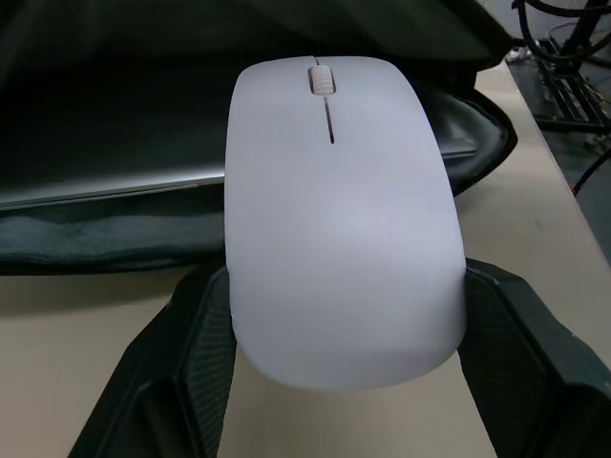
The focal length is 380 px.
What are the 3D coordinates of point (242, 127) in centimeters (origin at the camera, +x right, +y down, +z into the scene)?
(-1.7, -2.7, 10.3)

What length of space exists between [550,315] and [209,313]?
0.06 meters

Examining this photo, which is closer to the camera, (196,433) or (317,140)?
(196,433)

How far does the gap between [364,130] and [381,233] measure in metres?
0.03

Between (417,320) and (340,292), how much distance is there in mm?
18

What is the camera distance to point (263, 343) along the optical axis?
3.28 inches

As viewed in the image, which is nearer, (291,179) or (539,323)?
(539,323)

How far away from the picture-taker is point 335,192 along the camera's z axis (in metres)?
0.09

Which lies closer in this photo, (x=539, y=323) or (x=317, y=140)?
(x=539, y=323)

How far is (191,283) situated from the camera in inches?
3.13

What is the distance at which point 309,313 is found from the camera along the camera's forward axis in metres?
0.08

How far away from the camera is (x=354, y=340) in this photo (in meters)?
0.08

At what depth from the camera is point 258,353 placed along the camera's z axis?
85 millimetres

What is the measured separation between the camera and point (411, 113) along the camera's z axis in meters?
0.10

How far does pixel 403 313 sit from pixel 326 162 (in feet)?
0.13

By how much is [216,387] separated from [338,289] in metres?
0.03

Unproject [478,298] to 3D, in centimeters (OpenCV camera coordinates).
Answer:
(3.7, 1.5, 8.0)

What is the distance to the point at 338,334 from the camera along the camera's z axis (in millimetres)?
81

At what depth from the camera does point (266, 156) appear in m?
0.10

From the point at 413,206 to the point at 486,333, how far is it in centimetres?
3.1

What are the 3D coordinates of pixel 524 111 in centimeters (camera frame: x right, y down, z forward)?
(19.7, -10.4, 33.4)
